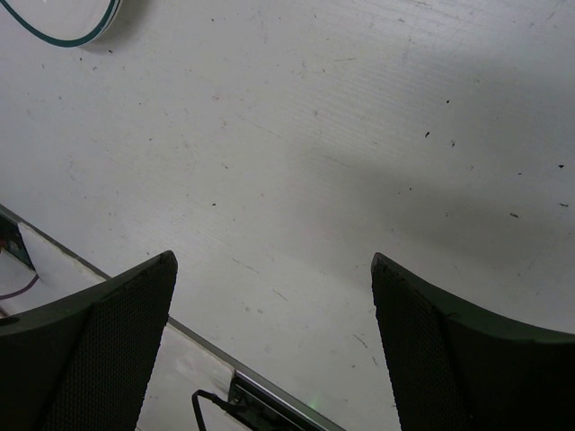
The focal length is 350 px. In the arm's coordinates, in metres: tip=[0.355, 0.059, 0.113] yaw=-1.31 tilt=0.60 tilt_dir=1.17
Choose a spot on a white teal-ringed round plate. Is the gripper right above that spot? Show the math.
White teal-ringed round plate: pixel (65, 22)
Going straight down, the gripper lands at: (354, 176)
Gap right in the image ≈ -0.241 m
Gap up in the image ≈ 0.085 m
Image right, in the arm's axes = (cos(yaw), sin(yaw)) = (cos(-1.31), sin(-1.31)) = (0.258, -0.966)
Image up, in the arm's axes = (-sin(yaw), cos(yaw)) = (0.966, 0.258)
Move = gap right × image right + gap up × image up = -0.241 × (0.258, -0.966) + 0.085 × (0.966, 0.258) = (0.020, 0.255) m
Target = tip + move = (0.355, 0.059) + (0.020, 0.255) = (0.375, 0.314) m
Length of the move = √(0.020² + 0.255²) = 0.256 m
Lined up (within 0.02 m)? 0.256 ≥ 0.02, so no
